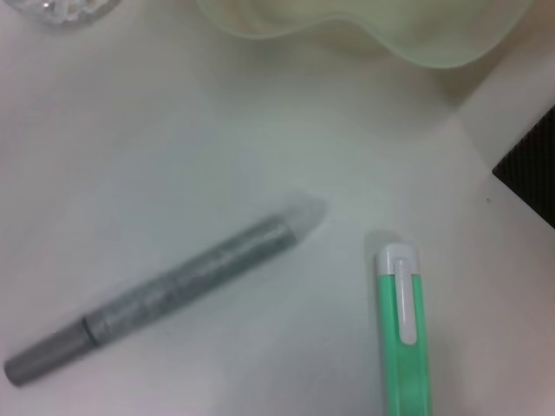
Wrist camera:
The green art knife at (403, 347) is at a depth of 7.5 in.
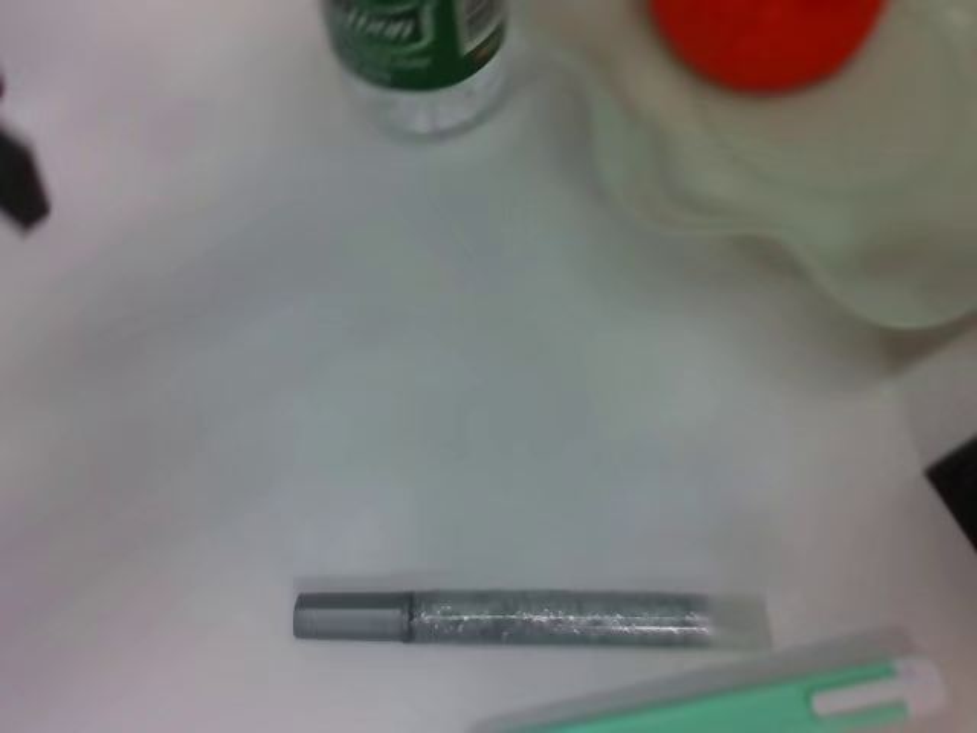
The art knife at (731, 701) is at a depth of 9.8 in.
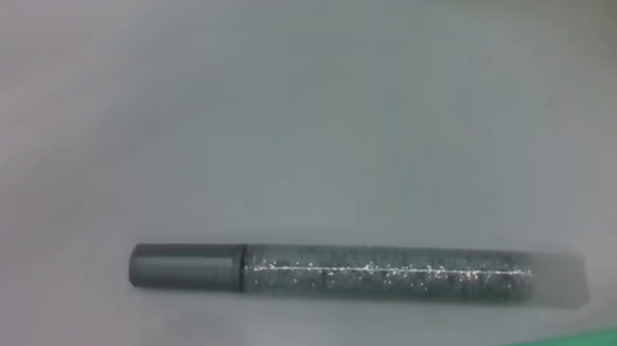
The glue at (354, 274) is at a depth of 8.7 in.
